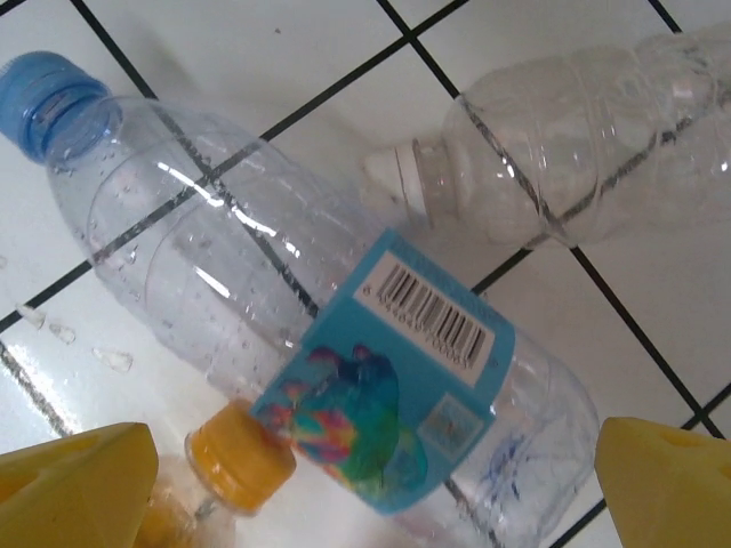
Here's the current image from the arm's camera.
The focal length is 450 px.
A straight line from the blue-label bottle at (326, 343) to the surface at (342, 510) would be 10 cm long.
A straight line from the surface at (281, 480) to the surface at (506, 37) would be 19 cm long.
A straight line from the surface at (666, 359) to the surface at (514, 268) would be 8 cm long.
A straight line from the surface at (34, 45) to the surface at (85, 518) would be 18 cm long.
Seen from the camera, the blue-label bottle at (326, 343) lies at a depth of 11 cm.
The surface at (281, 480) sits 13 cm from the camera.
